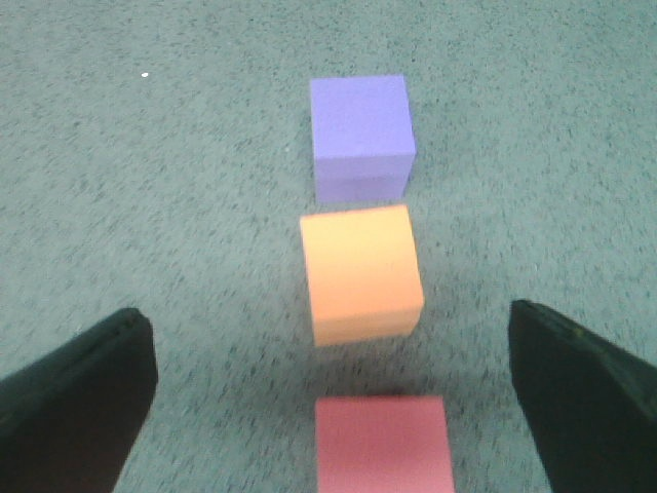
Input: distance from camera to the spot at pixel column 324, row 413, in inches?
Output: 9.1 inches
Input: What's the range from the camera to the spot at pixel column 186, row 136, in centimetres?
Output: 37.2 centimetres
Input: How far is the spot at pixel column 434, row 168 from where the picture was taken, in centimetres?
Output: 36.1 centimetres
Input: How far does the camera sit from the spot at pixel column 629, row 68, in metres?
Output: 0.403 metres
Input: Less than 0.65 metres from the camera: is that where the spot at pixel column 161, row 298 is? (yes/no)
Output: Yes
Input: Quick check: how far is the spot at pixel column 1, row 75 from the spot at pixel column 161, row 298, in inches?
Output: 9.2 inches
